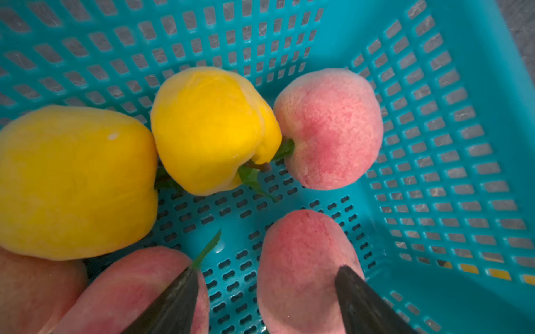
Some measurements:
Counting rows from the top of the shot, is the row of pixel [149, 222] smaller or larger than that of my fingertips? smaller
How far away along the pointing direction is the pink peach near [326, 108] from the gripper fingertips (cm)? 4.5 centimetres
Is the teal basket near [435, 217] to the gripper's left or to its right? right
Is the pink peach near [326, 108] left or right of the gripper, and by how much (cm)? 3.4 centimetres to the right
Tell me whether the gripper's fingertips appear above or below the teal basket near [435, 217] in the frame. below
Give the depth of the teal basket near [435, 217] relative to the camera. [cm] 13.5 centimetres
